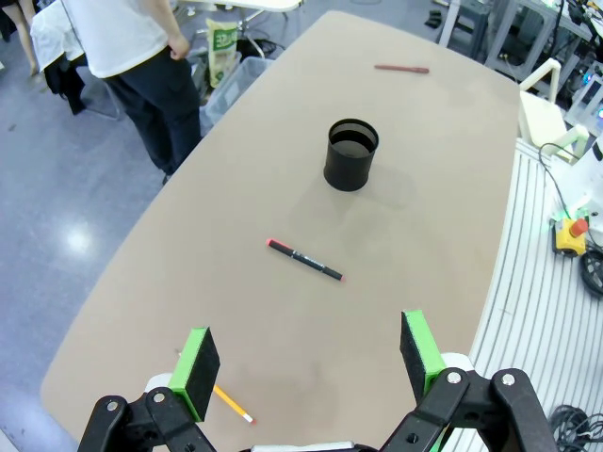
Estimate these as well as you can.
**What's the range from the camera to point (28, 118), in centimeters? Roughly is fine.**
197 cm

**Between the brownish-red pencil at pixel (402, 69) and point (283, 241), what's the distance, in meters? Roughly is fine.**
0.54 m

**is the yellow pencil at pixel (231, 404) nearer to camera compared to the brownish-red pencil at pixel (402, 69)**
yes

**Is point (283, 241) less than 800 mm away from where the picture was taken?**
yes

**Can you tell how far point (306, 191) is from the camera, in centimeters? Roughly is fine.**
60 cm

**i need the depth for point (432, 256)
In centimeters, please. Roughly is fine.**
55 cm

